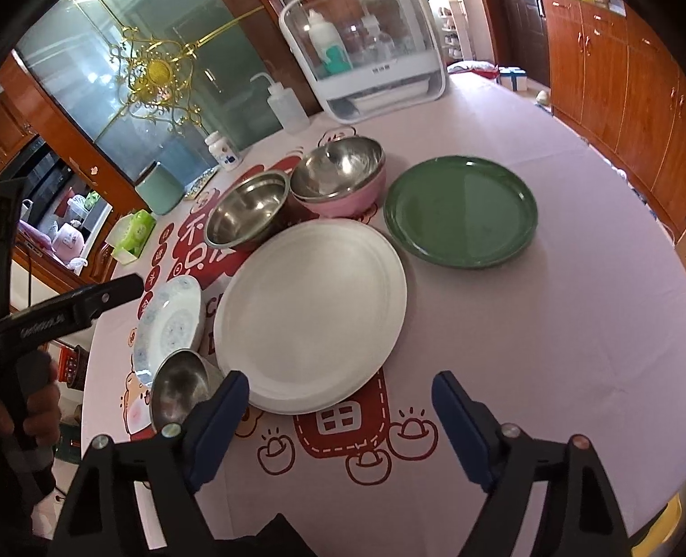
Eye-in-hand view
camera depth of the green plate @ (x=461, y=219): 11.0 inches
camera depth of the worktop @ (x=542, y=349): 7.4 inches
camera depth of point (x=332, y=105): 17.9 inches
camera depth of point (x=412, y=486): 6.7 inches
camera depth of point (x=497, y=184): 11.1 inches
camera depth of point (x=570, y=340): 7.1 inches
point (x=332, y=149) depth (from camera): 13.4 inches
